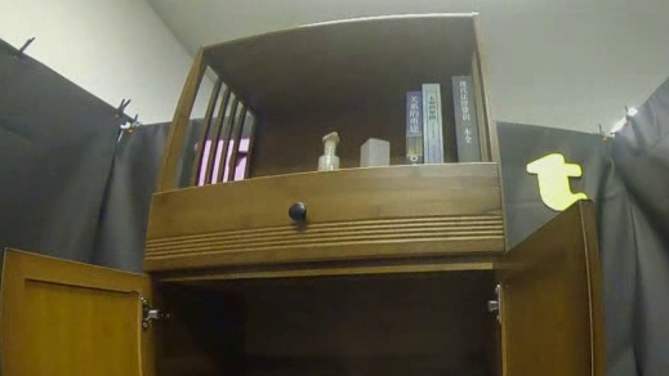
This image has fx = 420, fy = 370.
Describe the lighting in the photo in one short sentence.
The lighting is dim and uneven, with the inside of the lower compartment in deep shadow.
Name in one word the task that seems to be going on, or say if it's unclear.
Unclear
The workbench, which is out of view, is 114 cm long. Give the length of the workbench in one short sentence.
The workbench is 114 cm long.
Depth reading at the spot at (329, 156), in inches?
35.4
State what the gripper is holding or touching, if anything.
No gripper is visible, and nothing is seen being held or touched.
